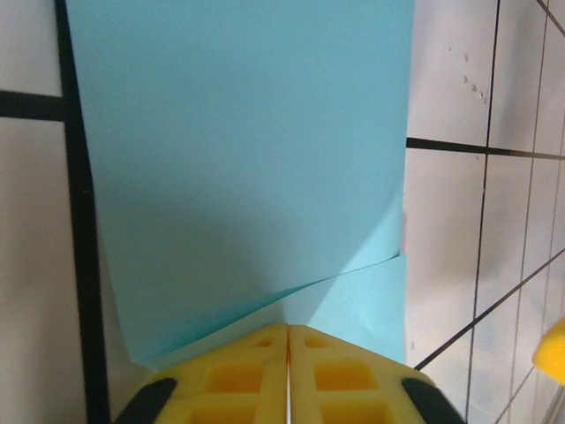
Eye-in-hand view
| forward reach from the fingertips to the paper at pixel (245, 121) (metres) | 0.014 |
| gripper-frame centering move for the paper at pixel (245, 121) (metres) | left 0.010, up 0.055 |
